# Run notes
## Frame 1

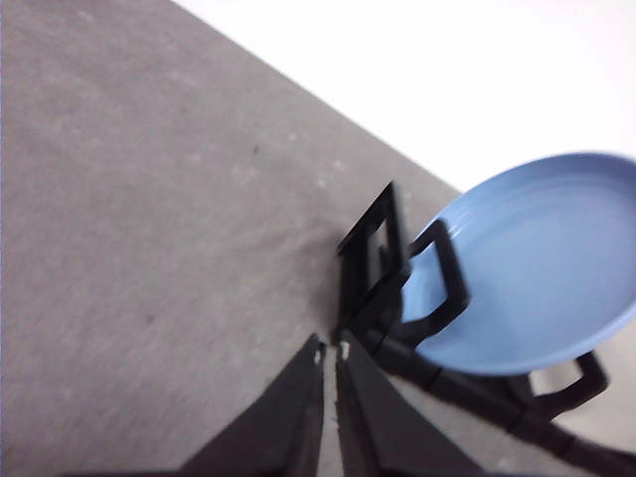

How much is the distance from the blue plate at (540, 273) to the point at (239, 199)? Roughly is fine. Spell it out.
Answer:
Twenty-four centimetres.
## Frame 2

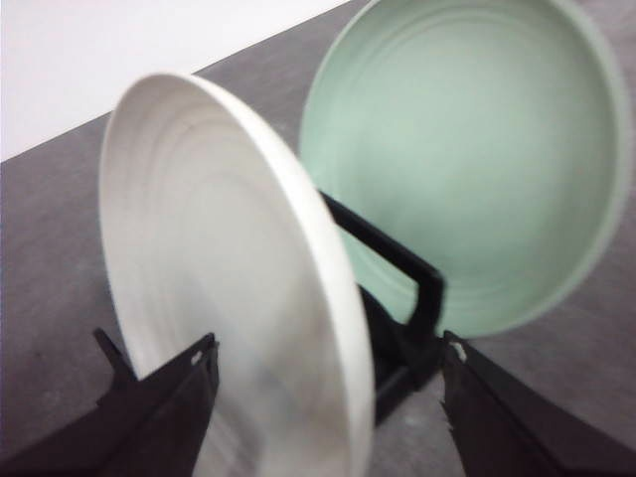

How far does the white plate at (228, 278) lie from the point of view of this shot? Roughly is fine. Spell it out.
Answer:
Twenty-one centimetres.
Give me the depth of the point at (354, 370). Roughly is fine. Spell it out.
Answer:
Twelve centimetres.
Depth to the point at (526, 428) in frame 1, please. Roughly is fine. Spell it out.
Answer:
Thirty-five centimetres.
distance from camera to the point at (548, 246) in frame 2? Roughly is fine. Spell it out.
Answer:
Twenty-four centimetres.
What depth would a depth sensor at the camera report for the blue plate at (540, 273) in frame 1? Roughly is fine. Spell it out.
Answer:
Thirty-three centimetres.
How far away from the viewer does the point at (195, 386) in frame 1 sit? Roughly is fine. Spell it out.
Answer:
Twenty-three centimetres.
